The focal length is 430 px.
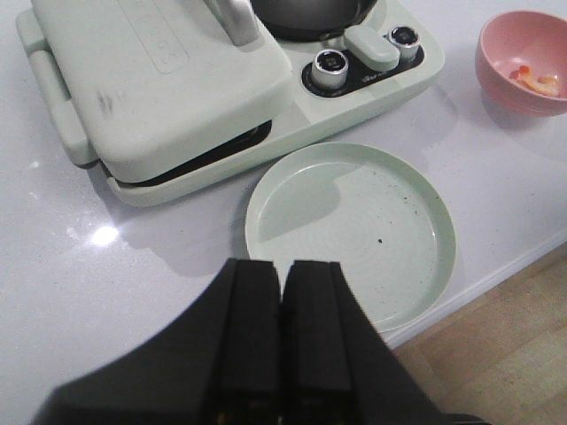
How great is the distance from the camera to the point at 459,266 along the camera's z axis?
1.280 ft

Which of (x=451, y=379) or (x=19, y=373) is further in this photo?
(x=451, y=379)

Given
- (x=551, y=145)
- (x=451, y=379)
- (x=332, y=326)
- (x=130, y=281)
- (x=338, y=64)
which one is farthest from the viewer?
(x=451, y=379)

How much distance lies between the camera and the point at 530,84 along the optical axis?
47.9cm

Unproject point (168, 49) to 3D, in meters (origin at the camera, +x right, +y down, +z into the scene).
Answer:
(-0.093, -0.116, 0.351)

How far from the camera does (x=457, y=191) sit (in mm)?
431

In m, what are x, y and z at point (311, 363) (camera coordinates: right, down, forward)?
(0.005, 0.030, 0.076)

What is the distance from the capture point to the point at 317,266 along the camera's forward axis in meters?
0.111

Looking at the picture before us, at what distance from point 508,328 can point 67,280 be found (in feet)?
3.730

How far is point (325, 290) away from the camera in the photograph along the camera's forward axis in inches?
3.93

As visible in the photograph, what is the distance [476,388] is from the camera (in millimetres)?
1070

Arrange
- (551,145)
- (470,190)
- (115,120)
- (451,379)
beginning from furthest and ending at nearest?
1. (451,379)
2. (551,145)
3. (470,190)
4. (115,120)

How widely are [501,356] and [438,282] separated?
92.2cm

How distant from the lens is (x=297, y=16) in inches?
17.73

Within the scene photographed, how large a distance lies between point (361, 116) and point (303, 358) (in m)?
0.369

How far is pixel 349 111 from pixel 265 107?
0.311ft

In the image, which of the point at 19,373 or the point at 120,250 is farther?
the point at 120,250

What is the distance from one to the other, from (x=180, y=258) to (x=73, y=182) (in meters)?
0.130

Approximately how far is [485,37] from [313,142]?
225mm

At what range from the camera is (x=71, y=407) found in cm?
6.0

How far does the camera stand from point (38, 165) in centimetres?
41.9

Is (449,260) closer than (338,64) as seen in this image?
Yes

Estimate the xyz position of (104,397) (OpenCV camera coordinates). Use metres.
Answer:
(-0.026, 0.029, 0.063)
